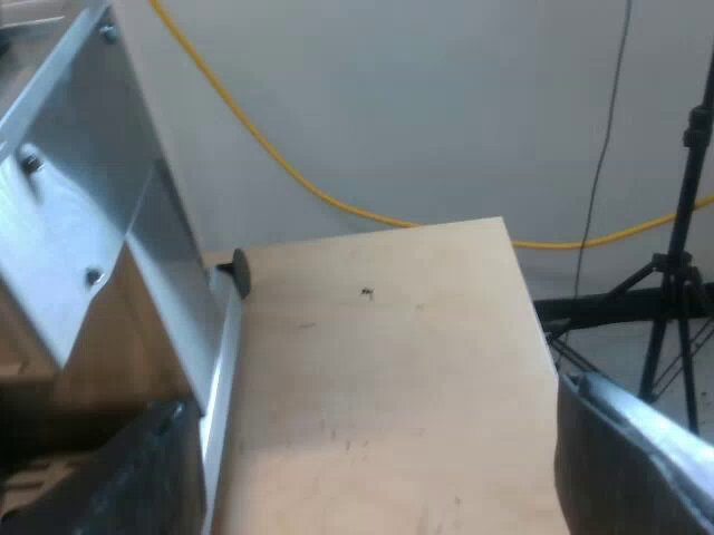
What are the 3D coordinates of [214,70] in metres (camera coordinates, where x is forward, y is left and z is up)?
(1.053, 0.234, 0.322)

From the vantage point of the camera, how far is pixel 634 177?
1.225 metres

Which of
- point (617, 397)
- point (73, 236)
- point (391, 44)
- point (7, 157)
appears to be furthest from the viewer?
point (391, 44)

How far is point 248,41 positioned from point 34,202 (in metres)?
0.766

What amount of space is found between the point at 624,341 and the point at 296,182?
871 millimetres

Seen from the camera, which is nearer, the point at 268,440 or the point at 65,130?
the point at 65,130

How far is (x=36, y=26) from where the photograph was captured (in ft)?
1.281

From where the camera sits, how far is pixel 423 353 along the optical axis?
0.621 metres

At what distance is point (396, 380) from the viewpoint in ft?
1.969

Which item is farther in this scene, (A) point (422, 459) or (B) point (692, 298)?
(B) point (692, 298)

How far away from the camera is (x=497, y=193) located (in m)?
1.228

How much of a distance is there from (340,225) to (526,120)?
372mm

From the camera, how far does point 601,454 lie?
9.6cm

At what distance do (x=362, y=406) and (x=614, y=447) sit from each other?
50.0cm

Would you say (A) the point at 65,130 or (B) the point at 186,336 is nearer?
(A) the point at 65,130

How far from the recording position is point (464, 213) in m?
1.252

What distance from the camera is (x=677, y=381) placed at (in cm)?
144.7

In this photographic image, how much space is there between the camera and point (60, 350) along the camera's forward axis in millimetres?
332

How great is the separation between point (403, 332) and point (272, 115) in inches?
23.07

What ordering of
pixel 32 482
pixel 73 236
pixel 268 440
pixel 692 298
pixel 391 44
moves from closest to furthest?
pixel 73 236 < pixel 32 482 < pixel 268 440 < pixel 391 44 < pixel 692 298

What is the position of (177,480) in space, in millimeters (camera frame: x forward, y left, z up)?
(98, 27, -29)

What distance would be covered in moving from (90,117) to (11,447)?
0.909 feet

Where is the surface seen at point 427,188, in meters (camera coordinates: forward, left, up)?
(1.215, -0.108, 0.162)
